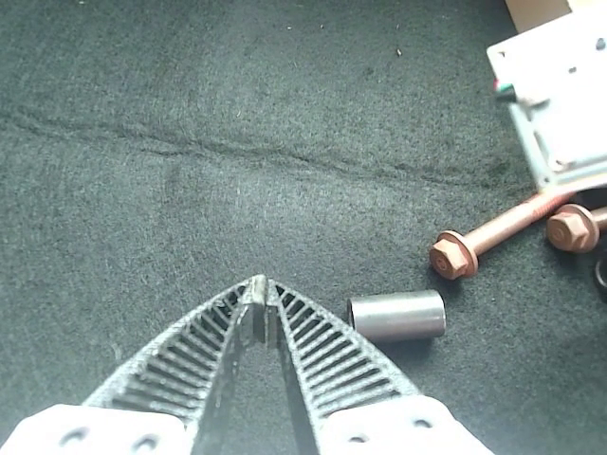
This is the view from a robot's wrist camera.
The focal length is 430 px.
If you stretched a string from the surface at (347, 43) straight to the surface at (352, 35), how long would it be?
0.6 centimeters
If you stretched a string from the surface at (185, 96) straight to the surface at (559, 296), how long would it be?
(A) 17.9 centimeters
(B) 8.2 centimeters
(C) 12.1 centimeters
A
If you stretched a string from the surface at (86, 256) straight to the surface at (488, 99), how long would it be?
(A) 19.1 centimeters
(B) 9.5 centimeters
A
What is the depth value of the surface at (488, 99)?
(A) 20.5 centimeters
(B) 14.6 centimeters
A
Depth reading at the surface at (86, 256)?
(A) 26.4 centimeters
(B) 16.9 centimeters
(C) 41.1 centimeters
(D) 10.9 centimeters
B
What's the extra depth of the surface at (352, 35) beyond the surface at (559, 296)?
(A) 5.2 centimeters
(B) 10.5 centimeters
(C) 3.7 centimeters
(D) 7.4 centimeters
A
